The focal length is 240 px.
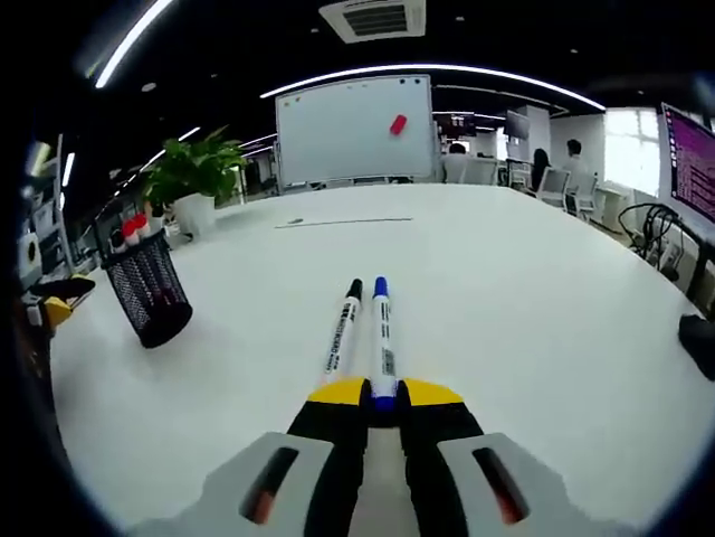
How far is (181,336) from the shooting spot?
172mm

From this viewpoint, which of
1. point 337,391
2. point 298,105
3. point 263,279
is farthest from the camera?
point 298,105

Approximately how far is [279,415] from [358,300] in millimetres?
109

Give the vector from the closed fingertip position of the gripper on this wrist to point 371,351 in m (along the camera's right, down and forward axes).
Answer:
(-0.014, -0.002, 0.025)

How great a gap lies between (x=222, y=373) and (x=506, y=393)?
0.627 ft

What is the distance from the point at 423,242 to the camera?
0.333 m

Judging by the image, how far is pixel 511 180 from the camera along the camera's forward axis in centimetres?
292.9

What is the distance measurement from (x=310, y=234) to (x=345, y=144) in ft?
3.398

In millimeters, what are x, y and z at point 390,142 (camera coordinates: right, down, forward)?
(86, -719, 1169)

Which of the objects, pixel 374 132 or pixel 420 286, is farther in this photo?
pixel 374 132

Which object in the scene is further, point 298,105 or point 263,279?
point 298,105

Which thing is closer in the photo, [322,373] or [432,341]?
[322,373]

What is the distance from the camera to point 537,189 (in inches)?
88.95

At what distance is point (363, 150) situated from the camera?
1.213 meters

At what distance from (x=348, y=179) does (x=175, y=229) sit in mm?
975

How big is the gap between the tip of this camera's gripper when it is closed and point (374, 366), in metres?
0.013

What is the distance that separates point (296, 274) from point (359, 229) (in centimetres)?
16.9

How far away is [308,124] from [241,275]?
4.167 feet

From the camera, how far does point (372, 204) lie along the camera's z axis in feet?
1.984

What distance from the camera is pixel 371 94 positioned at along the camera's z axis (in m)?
1.045

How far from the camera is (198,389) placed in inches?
4.65

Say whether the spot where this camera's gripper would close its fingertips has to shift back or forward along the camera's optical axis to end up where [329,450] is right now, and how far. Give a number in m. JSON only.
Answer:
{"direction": "back", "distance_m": 0.076}

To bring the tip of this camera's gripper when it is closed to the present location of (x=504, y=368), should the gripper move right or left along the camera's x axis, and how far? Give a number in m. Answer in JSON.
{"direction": "right", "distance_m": 0.072}

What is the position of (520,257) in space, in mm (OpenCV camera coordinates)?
(188, -19, 265)

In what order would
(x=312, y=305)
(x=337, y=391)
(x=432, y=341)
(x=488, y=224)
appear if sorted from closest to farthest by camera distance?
(x=337, y=391) < (x=432, y=341) < (x=312, y=305) < (x=488, y=224)

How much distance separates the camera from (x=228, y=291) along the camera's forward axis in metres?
0.249

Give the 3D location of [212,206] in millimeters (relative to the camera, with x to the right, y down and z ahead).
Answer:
(-553, -224, 641)
